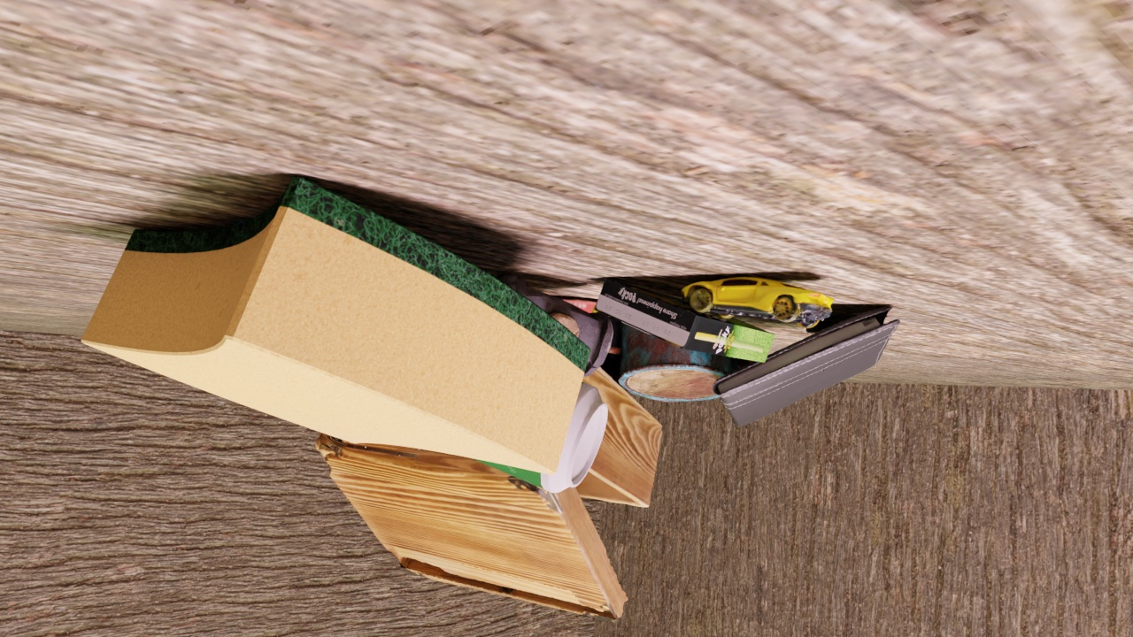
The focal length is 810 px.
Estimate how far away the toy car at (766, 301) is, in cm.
55.8
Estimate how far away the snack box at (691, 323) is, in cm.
63.4
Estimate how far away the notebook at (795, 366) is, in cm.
76.6
